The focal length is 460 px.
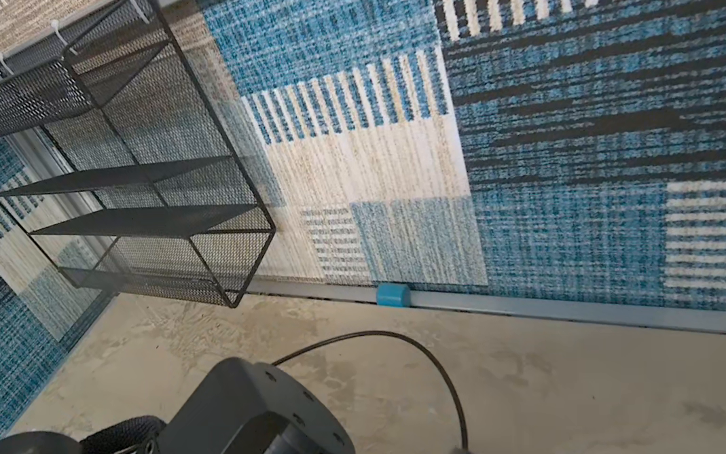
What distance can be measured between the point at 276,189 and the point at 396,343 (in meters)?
0.216

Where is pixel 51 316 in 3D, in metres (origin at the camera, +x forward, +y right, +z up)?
(0.687, -0.534, -0.145)

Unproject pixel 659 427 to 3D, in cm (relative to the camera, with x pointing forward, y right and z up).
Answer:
(39.7, 20.3, -13.4)

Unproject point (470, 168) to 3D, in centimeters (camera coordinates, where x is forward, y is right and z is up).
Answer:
(46.9, 9.4, 5.2)

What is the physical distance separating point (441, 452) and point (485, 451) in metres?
0.033

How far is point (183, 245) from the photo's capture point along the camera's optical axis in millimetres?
641

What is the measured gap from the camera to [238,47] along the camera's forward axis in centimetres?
45.3

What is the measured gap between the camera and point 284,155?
526 mm

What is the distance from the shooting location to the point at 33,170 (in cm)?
65.1

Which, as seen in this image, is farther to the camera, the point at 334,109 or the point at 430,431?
the point at 334,109

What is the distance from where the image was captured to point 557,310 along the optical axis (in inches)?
20.23

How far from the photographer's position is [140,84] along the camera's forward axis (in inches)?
20.42

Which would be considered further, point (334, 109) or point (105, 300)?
point (105, 300)

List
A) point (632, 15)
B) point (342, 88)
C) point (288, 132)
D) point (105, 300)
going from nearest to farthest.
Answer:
point (632, 15), point (342, 88), point (288, 132), point (105, 300)

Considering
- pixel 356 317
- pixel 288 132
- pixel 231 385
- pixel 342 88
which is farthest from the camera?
pixel 356 317

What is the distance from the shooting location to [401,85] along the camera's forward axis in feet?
1.433

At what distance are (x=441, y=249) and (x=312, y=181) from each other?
0.157 m

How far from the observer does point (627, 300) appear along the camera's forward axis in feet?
1.657

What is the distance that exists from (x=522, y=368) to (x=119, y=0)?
48.5 cm

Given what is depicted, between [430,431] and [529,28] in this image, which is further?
[430,431]

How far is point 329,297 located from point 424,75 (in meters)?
0.294

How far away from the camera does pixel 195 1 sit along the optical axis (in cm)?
43.1

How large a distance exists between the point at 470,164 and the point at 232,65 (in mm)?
255
